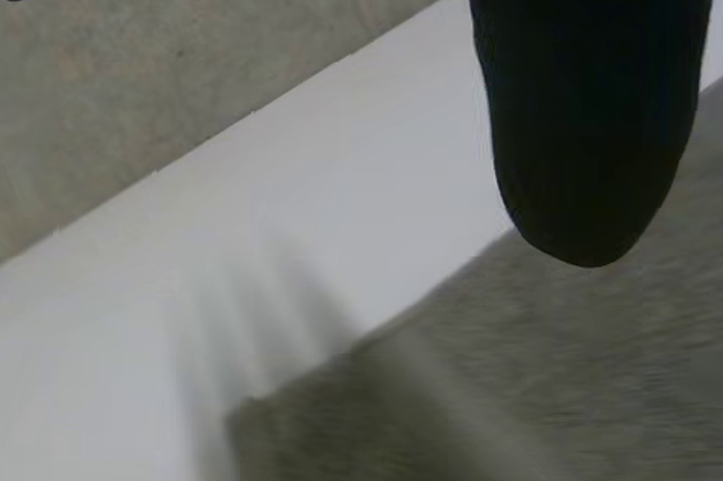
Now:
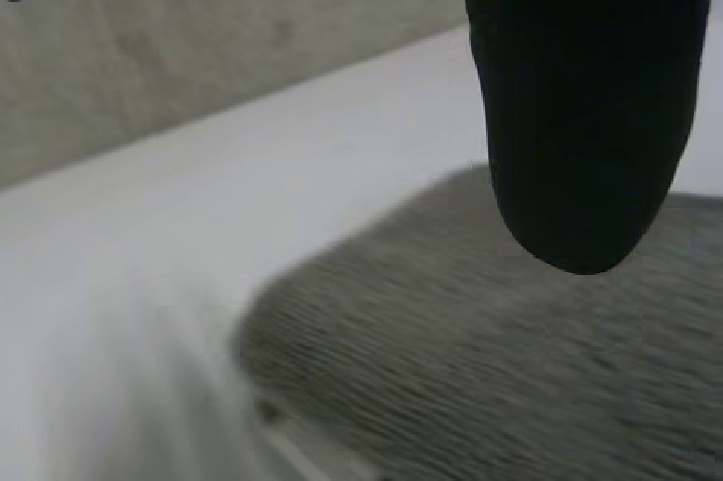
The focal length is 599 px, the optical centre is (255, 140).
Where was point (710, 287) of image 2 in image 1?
out of view
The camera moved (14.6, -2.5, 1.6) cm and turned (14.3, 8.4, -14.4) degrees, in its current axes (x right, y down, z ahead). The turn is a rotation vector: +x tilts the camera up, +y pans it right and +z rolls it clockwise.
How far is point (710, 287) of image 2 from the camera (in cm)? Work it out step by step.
Match in image 1: out of view, so can't triangulate
Depth by eye ≈ 26.3 cm
